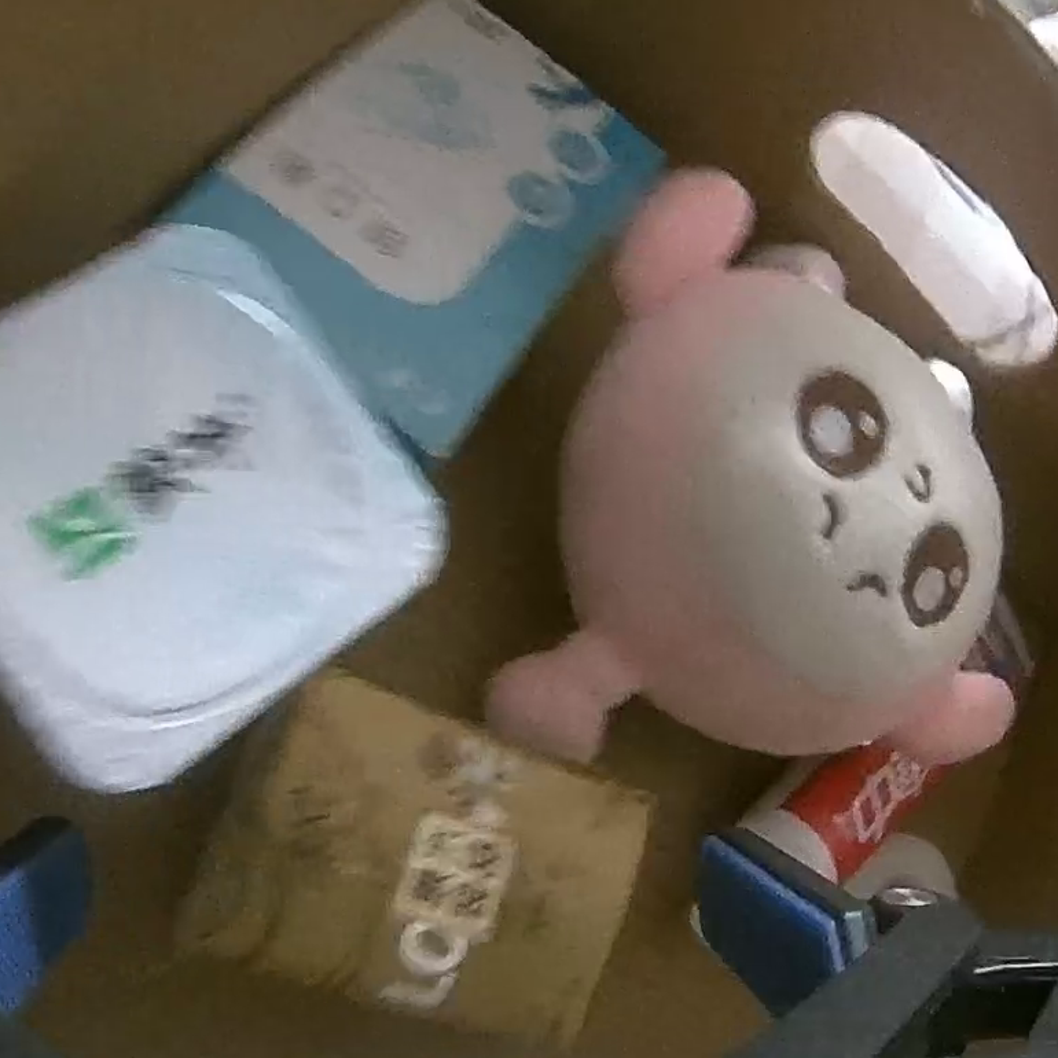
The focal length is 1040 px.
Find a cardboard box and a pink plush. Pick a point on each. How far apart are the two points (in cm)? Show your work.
Cardboard box: at (395, 858), depth ≈ 16.2 cm
Pink plush: at (777, 499), depth ≈ 15.8 cm
Gap in the image plane ≈ 8.4 cm
Depth gap = 16.2 − 15.8 = 0.4 cm
Distance = √(gap in the image plane² + depth gap²) = √(8.4² + 0.4²) = 8.4 cm
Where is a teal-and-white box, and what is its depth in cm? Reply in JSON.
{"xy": [441, 182], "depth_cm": 19.7}
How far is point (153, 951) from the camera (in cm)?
16.6
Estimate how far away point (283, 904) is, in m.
0.157
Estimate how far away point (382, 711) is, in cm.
16.8
